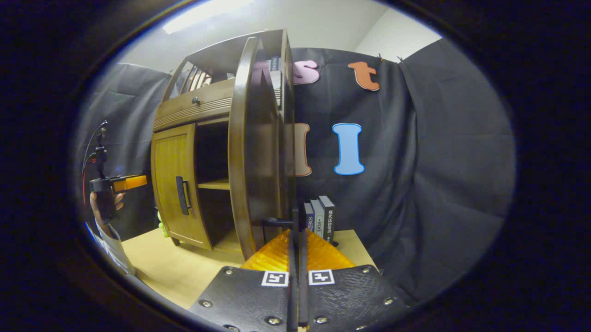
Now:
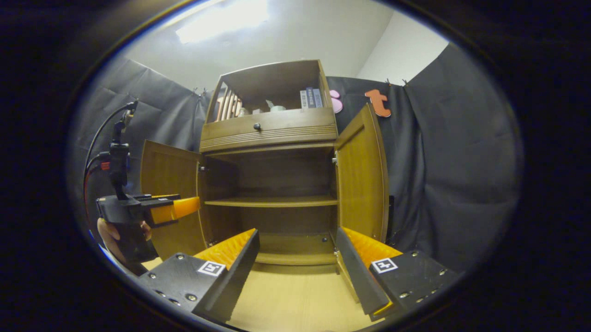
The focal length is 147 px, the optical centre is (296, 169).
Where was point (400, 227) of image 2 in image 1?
[380, 220]
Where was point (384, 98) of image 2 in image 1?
[372, 71]
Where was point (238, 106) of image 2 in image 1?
[205, 82]
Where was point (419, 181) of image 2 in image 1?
[408, 169]
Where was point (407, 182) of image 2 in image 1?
[393, 169]
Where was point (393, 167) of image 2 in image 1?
[376, 149]
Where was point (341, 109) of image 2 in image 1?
[318, 79]
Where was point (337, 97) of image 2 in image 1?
[313, 67]
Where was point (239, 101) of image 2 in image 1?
[209, 77]
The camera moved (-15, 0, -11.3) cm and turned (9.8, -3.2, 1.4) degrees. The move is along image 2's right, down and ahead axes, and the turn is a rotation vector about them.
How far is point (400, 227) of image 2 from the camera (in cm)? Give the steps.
In image 1: (380, 220)
Lens distortion: too large to triangulate
Depth by eye ≈ 69.3 cm
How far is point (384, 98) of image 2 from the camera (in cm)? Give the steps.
In image 1: (372, 71)
Lens distortion: too large to triangulate
Depth by eye ≈ 82.0 cm
